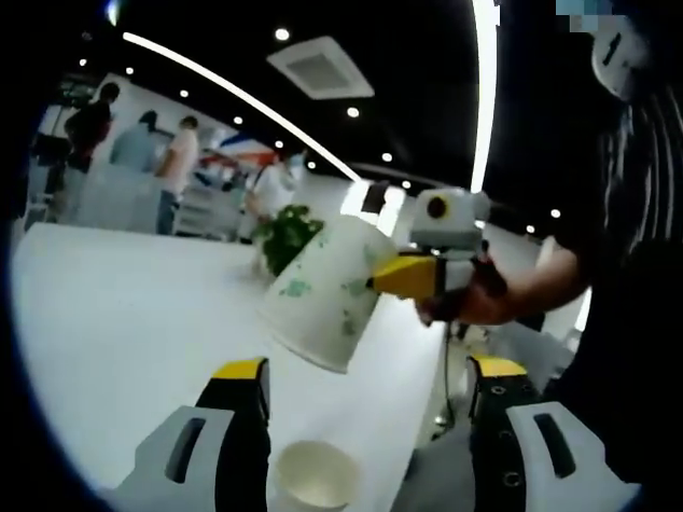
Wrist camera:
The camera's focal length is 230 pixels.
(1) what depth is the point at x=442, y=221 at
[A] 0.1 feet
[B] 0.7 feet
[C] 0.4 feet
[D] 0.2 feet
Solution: B
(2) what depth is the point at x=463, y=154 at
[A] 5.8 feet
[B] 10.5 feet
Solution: B
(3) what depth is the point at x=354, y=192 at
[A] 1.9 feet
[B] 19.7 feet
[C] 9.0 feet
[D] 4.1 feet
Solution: B
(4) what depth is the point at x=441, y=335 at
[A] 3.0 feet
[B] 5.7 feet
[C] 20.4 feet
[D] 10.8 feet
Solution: A
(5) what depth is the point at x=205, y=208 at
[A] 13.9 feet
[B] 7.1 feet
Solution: B
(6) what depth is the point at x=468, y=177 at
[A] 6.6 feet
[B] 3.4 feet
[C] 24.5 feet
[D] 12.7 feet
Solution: D
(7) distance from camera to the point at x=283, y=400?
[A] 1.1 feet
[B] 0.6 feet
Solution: A
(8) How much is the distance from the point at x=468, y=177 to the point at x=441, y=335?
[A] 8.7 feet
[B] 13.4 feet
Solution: B
